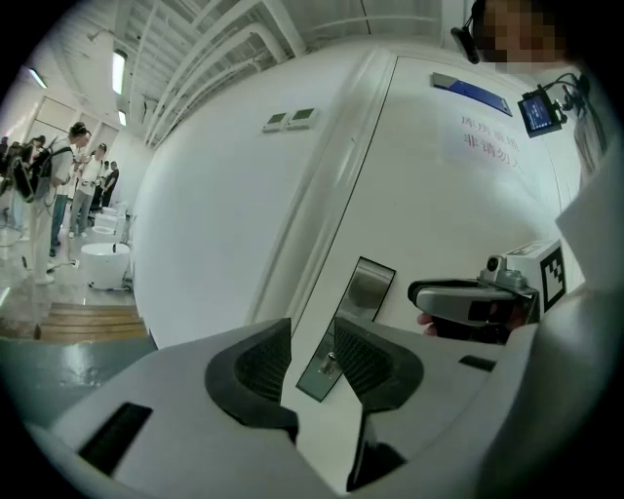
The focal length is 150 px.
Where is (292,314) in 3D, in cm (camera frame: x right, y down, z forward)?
(-3.9, 13.9, 29.3)

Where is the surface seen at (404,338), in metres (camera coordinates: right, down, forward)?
(0.042, 0.041, 0.055)

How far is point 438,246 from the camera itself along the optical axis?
21.3cm

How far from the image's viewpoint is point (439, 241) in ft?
0.699

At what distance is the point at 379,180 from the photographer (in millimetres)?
269

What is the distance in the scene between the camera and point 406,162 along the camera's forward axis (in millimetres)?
251

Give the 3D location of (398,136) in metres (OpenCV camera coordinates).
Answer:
(0.199, -0.256, 0.262)

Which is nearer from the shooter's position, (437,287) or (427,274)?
(437,287)

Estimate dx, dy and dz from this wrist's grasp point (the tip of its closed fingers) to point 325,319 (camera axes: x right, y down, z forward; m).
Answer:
(0.018, 0.085, 0.160)

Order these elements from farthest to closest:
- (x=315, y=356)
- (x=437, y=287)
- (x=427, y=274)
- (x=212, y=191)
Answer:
1. (x=212, y=191)
2. (x=315, y=356)
3. (x=427, y=274)
4. (x=437, y=287)

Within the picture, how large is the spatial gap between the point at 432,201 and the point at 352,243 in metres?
0.176

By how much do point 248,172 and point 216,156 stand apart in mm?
313

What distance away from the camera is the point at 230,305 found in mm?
359

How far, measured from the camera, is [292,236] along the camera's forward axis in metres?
0.298

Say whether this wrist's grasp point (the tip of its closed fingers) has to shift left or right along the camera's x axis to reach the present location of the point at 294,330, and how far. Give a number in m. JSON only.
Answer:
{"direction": "left", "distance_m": 0.044}

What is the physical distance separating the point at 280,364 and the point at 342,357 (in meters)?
0.041

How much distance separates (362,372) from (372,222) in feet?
0.815

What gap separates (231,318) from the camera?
13.86 inches

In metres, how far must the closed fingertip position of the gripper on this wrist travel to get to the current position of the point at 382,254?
0.189

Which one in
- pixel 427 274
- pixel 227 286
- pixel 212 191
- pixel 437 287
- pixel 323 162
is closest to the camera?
pixel 437 287

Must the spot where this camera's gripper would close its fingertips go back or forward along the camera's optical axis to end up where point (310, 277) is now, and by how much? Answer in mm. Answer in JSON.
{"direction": "forward", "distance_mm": 182}

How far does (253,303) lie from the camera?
11.98 inches

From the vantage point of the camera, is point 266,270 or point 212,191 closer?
point 266,270

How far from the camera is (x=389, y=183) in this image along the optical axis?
26.1 cm

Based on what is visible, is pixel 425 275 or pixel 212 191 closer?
pixel 425 275

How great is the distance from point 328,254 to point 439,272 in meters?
0.207

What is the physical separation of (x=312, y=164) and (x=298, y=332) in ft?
1.196
